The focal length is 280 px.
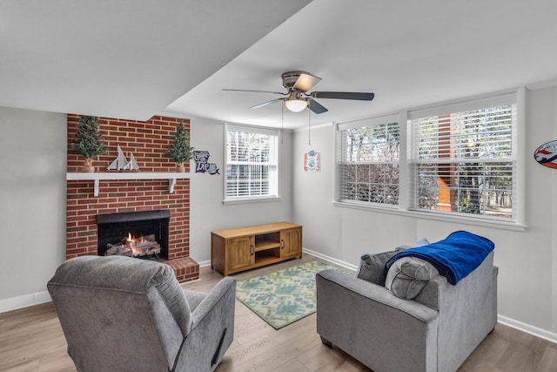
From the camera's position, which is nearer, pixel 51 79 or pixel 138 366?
pixel 138 366

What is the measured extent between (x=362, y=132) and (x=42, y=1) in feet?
12.7

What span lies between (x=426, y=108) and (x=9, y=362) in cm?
466

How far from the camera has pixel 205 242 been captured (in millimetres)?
4332

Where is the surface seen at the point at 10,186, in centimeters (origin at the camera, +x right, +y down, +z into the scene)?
(-277, 0, 292)

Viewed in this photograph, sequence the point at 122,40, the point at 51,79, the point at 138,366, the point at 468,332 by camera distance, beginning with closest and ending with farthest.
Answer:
1. the point at 122,40
2. the point at 138,366
3. the point at 51,79
4. the point at 468,332

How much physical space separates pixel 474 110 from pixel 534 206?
1.12 m

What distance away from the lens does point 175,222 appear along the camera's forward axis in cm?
397

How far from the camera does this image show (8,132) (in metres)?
2.89

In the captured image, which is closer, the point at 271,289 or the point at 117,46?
the point at 117,46

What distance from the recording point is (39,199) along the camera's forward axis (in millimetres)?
3078

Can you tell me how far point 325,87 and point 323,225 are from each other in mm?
2628

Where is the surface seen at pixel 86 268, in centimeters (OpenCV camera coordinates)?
(-99, 43, 146)

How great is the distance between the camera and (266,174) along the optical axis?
16.7 feet

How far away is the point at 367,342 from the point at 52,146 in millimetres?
3647

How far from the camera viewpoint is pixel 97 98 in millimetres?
2215

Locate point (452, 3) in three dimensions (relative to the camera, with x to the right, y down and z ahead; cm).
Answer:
(85, -89, 139)

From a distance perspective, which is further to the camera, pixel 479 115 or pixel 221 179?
pixel 221 179

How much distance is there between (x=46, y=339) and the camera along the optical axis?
2500 millimetres

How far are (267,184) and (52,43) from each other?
3.98 metres

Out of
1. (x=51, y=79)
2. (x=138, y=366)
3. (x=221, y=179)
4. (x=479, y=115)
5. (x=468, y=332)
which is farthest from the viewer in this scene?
(x=221, y=179)

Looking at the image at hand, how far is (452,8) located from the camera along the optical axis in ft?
4.69

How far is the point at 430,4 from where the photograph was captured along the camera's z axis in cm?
140
